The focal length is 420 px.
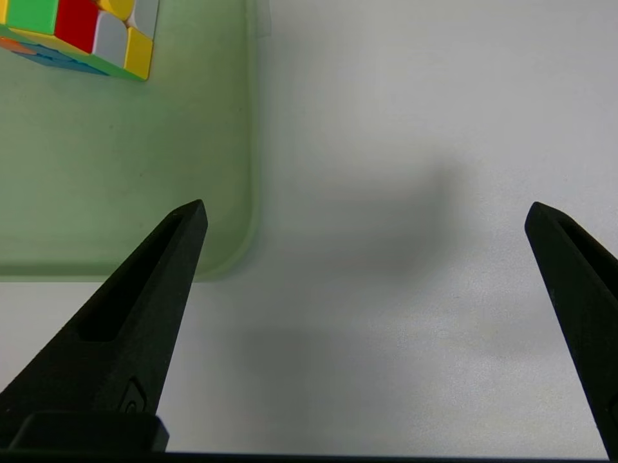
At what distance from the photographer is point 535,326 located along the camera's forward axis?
179 millimetres

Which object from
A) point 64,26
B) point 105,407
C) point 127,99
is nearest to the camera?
point 105,407

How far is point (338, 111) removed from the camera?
188mm

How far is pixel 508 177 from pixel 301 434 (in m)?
0.153

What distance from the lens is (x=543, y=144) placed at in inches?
6.88

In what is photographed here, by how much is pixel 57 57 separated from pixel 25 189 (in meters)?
0.070

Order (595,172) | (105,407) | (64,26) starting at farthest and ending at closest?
(595,172)
(64,26)
(105,407)

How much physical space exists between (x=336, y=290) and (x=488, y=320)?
0.227ft

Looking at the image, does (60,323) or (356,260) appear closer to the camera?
(356,260)

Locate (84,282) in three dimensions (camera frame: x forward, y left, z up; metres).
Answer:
(0.211, 0.111, -0.025)

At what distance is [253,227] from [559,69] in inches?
5.89

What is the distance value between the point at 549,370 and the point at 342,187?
0.123m

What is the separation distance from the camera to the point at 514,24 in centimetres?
17.4

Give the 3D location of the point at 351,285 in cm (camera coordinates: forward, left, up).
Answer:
(19.1, -2.0, -2.5)

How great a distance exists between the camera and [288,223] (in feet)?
0.637

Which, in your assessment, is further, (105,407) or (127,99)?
(127,99)

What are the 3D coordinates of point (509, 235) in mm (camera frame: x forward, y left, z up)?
(179, -88, -2)

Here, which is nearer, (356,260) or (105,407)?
(105,407)

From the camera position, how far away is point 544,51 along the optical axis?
0.173m

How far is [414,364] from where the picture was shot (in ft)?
0.619

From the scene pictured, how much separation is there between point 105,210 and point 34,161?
4.4cm

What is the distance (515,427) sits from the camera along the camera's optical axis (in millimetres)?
183

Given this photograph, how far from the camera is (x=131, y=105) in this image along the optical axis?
0.201 metres
